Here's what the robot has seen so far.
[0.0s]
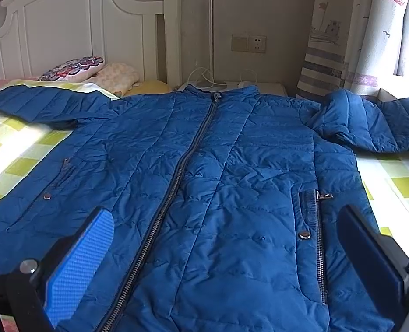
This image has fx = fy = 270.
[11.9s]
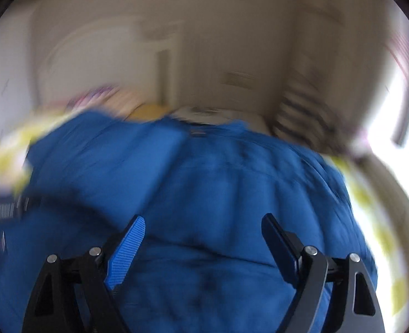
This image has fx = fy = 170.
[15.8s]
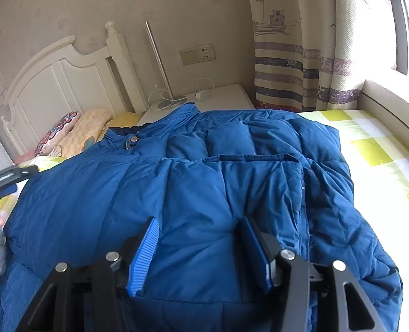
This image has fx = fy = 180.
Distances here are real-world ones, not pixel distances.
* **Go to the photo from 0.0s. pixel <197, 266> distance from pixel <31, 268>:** 18cm.
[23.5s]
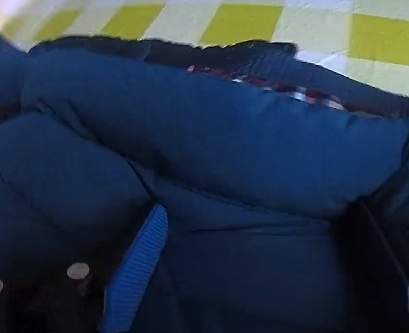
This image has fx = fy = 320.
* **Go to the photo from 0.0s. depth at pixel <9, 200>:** 31cm.
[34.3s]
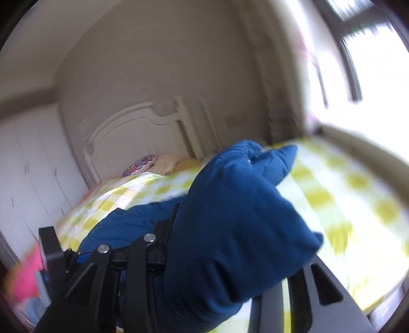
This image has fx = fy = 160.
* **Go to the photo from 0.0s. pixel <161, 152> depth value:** 42cm.
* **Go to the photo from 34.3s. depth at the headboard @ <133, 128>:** 137cm.
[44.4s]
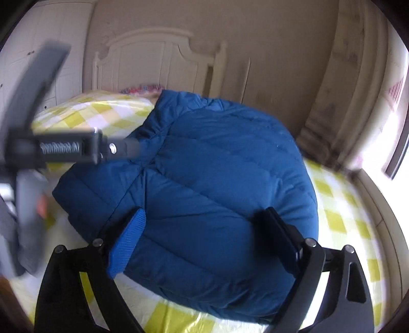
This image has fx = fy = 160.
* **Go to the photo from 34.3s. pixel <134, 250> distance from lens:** 7cm.
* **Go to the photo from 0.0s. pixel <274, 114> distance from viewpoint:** 56cm.
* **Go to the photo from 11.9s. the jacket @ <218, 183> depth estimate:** 22cm.
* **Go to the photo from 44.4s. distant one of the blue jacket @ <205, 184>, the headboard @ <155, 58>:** The headboard.
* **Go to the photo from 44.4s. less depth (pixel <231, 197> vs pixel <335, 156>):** Pixel <231, 197>.
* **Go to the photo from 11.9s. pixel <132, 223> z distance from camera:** 9cm.
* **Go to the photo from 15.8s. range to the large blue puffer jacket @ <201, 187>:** 13cm.
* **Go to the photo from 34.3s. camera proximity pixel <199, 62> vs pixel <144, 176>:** Pixel <144, 176>.
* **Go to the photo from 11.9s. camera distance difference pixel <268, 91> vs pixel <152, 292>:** 76cm.
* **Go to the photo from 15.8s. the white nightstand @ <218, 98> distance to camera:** 76cm.
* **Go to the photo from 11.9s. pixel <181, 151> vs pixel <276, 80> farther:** Pixel <276, 80>.
